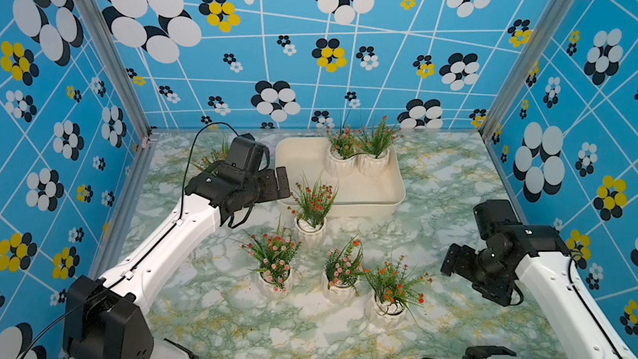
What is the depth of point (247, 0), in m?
0.924
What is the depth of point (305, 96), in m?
1.178
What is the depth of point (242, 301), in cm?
87.4
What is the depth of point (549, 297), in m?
0.487
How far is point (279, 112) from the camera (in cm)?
121.3
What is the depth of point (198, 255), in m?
0.946
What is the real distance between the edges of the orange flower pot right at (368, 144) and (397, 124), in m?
0.106
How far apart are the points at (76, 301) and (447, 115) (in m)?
1.170
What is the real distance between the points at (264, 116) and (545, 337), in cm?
96.0
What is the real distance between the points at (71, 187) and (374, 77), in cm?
89.1
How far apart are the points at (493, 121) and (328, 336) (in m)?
0.878
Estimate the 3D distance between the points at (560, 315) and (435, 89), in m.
0.802
